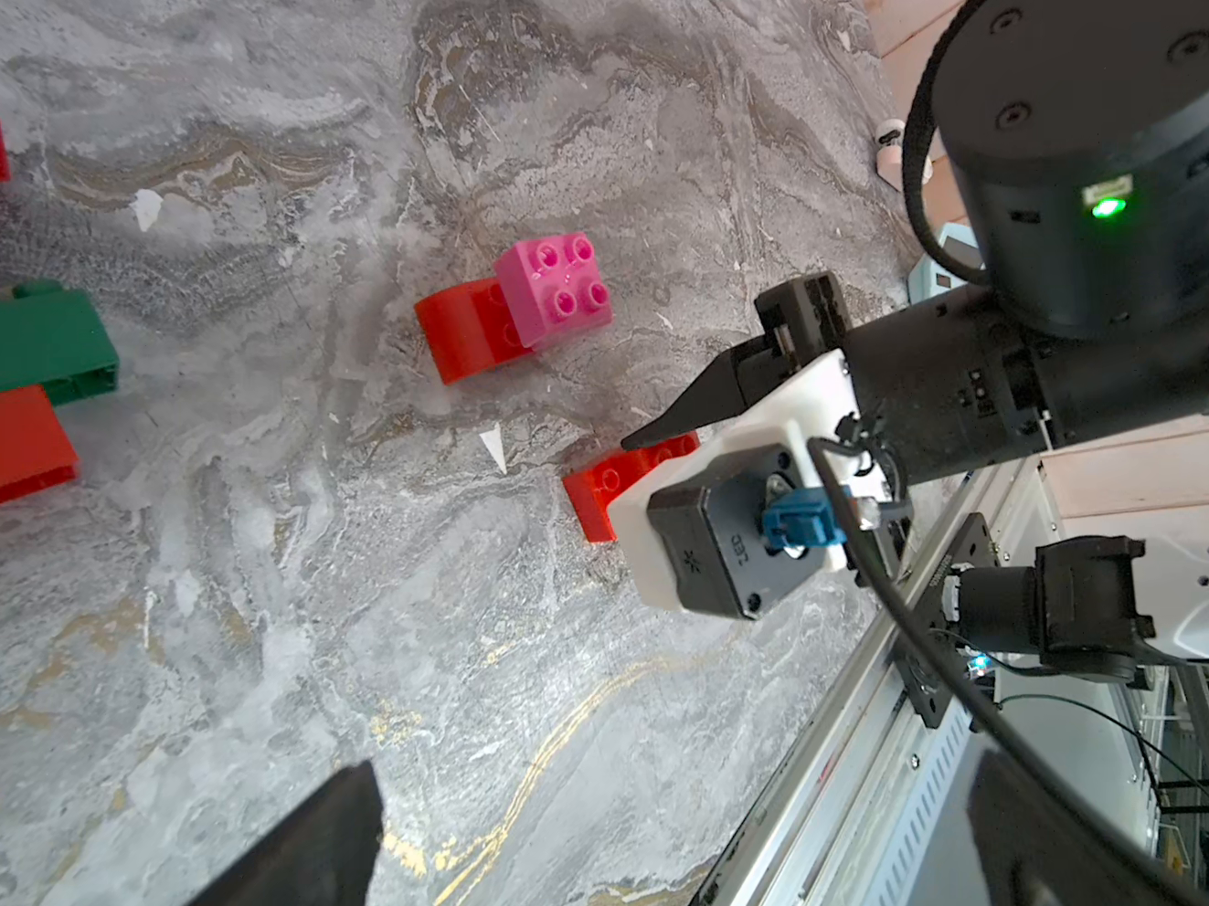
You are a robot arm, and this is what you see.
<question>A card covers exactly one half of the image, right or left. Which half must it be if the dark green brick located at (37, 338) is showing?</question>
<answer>Right.</answer>
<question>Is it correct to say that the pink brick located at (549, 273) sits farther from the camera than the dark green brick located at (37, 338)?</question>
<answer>Yes.</answer>
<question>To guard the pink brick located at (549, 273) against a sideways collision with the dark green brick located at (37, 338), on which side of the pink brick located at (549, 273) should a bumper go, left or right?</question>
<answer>Left.</answer>
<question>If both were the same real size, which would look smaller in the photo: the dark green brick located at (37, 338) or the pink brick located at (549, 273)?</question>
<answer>The pink brick.</answer>
